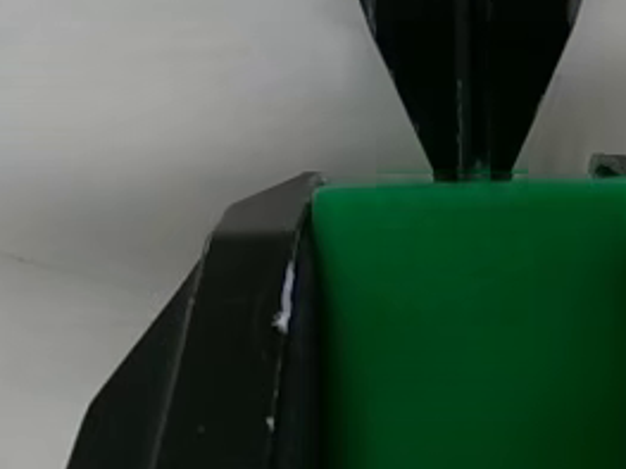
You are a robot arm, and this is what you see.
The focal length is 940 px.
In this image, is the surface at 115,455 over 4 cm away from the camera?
yes

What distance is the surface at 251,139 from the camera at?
around 10.2 cm

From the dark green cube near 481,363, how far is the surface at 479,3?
around 3.2 cm

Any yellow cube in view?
no

